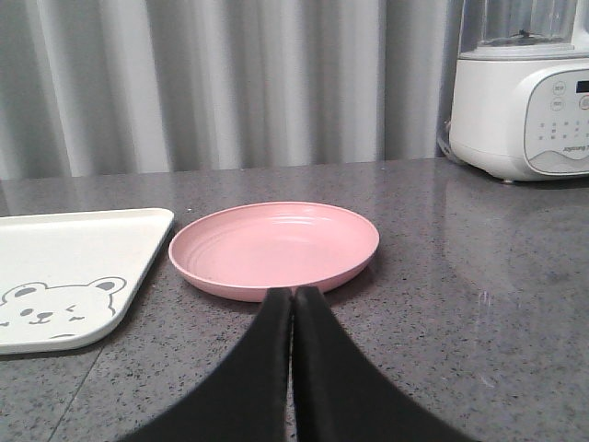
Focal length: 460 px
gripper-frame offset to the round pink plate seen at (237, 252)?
5.2 cm left / 13.2 cm down / 30.3 cm forward

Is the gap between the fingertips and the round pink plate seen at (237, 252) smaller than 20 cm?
nope

